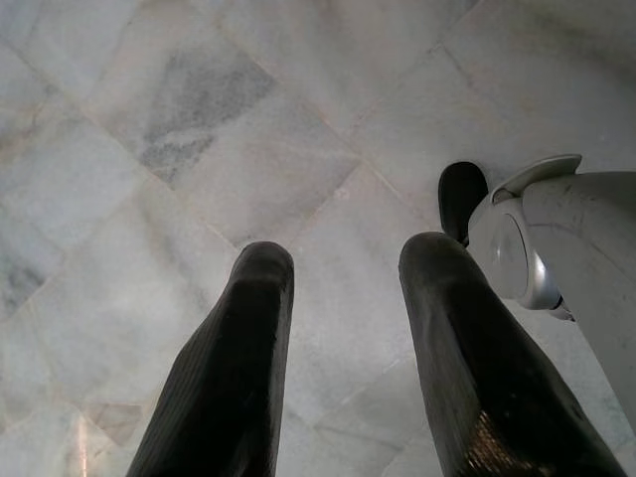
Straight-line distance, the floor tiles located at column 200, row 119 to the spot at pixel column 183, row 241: two hundred four millimetres.
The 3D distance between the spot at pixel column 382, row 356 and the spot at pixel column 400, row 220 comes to two hundred twenty-two millimetres.
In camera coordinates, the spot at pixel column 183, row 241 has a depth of six hundred eighty-five millimetres.
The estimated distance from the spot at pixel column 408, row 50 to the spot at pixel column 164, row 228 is four hundred eighty millimetres.
